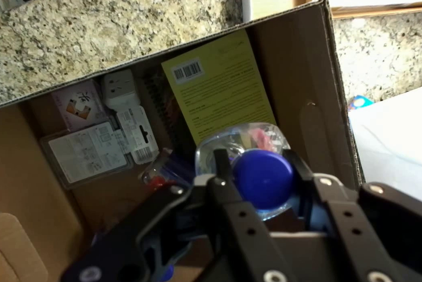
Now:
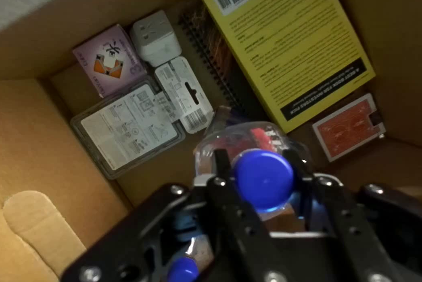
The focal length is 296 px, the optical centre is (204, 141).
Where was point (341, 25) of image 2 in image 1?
[264, 107]
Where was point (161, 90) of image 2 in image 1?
[119, 128]
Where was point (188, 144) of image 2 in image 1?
[134, 172]
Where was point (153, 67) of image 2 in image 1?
[116, 111]
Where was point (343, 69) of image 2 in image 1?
hidden
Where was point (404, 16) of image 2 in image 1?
[295, 122]
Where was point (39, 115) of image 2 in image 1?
[15, 139]
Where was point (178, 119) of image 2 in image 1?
[129, 152]
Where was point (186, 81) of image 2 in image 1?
[140, 124]
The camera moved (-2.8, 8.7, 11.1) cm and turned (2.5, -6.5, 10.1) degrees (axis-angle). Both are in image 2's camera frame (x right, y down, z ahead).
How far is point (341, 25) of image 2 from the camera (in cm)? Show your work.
Same point in image 1: (264, 107)
Lens distortion: small
Without the rotation = (264, 107) rotated by (-2.5, 6.5, -10.1) degrees = (293, 106)
Shift in y = 106 - 25 = 81 px
Pixels from centre = 106 - 141 = -35 px
Depth = (focal length * move down - pixels from centre * move ahead) / shift = (296 * 8.7 - (-35) * 11.1) / 81 = (2575.2 - (-388.5)) / 81 = 2963.7 / 81 = 36.6 cm
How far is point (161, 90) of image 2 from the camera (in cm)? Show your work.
Same point in image 1: (119, 128)
Lens distortion: small
Without the rotation = (119, 128) rotated by (-2.5, 6.5, -10.1) degrees = (154, 153)
Shift in y = 153 - 90 = 63 px
Pixels from centre = 153 - 141 = 12 px
Depth = (focal length * move down - pixels from centre * move ahead) / shift = (296 * 8.7 - 12 * 11.1) / 63 = (2575.2 - 133.2) / 63 = 2442 / 63 = 38.8 cm
